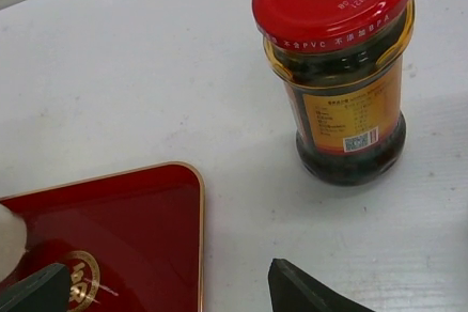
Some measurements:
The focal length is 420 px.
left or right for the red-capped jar right
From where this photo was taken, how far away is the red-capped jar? approx. 16 centimeters
